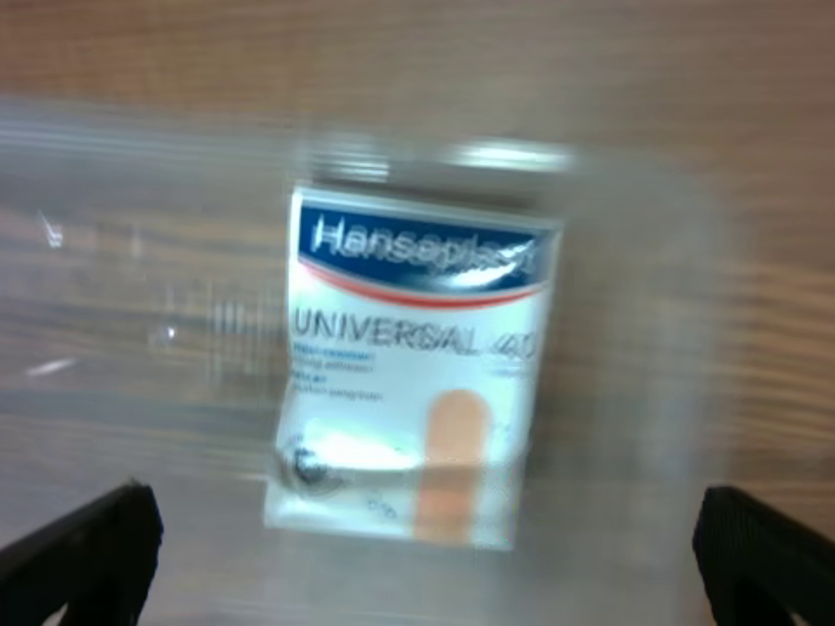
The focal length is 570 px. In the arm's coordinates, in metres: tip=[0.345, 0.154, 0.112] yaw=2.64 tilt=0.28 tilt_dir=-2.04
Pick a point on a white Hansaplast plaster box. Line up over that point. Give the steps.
White Hansaplast plaster box: pixel (416, 383)
Where the gripper would land: (422, 389)
Offset right in the image ≈ -0.002 m
Offset up in the image ≈ 0.001 m
Image right, in the arm's axes = (cos(yaw), sin(yaw)) = (cos(2.64), sin(2.64)) = (-0.877, 0.481)
Image up, in the arm's axes = (-sin(yaw), cos(yaw)) = (-0.481, -0.877)
Move = offset right * image right + offset up * image up = -0.002 * (-0.877, 0.481) + 0.001 * (-0.481, -0.877) = (0.001, -0.002) m
New position = tip + move = (0.345, 0.154) + (0.001, -0.002) = (0.346, 0.152) m
Distance to move = sqrt(0.001^2 + (-0.002)^2) = 0.002 m
Lined up before moving (within 0.02 m)? 0.002 < 0.02, so yes
